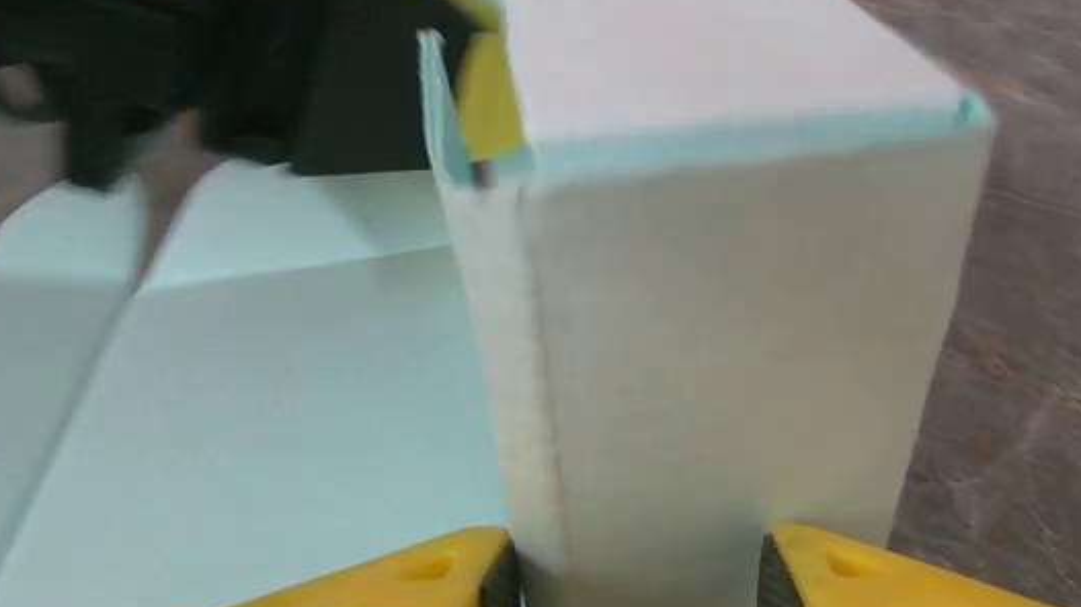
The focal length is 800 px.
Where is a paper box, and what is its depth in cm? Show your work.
Position in the image: (712, 292)
Edges: (470, 305), (954, 305)
Apparent span = 954 - 470 = 484 px
Actual span ≈ 4.7 cm
Distance from the camera = focal length × actual span / apparent span = 800 × 4.7 / 484 = 7.8 cm
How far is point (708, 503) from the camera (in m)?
0.09
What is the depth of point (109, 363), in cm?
22.2
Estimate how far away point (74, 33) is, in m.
0.14
